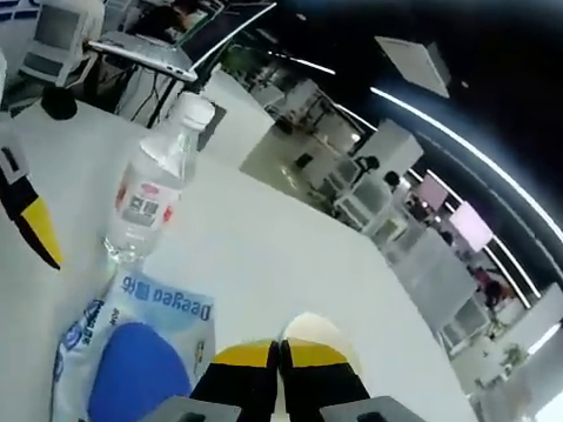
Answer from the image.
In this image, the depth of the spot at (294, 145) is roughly 17 feet.
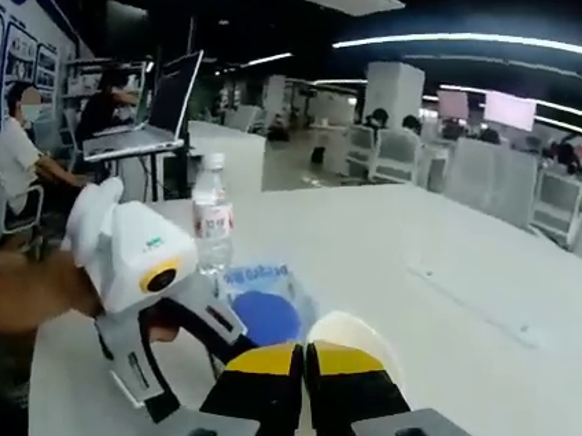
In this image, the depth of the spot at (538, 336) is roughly 1 foot.
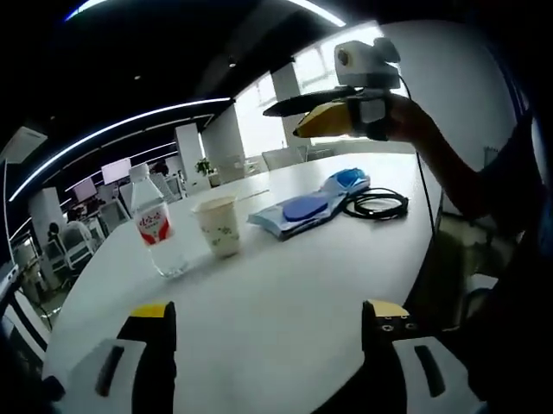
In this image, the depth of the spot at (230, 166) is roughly 10 feet.
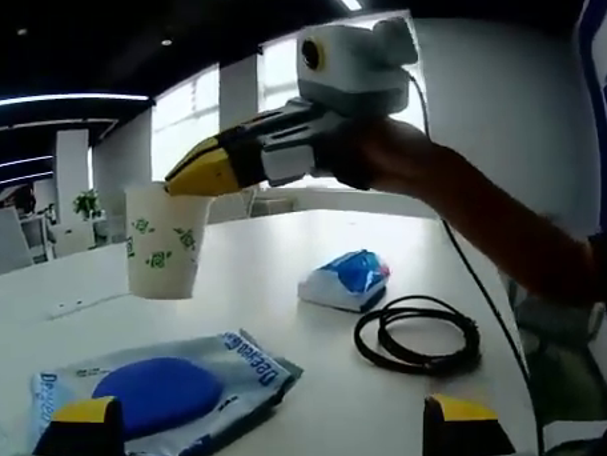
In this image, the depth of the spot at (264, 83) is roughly 10 feet.
